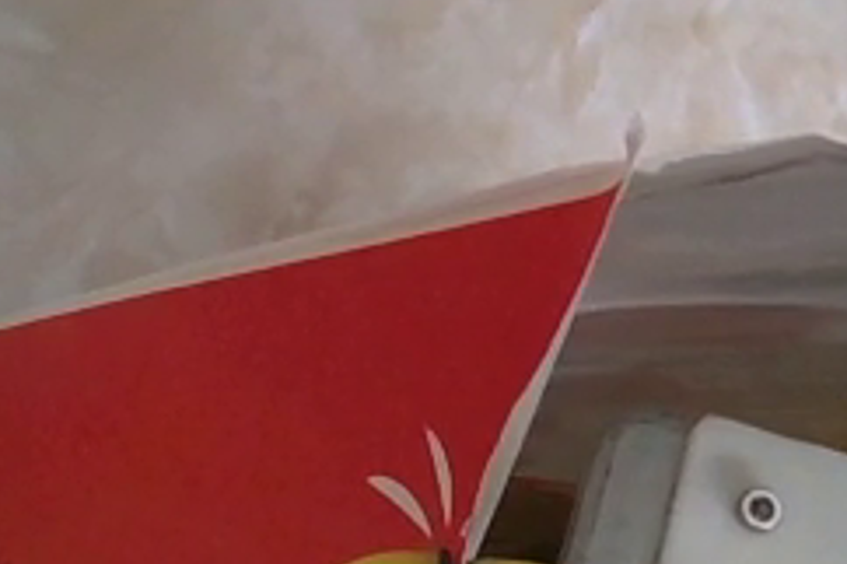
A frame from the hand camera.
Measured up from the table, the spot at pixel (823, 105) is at 0 mm.
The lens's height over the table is 329 mm.
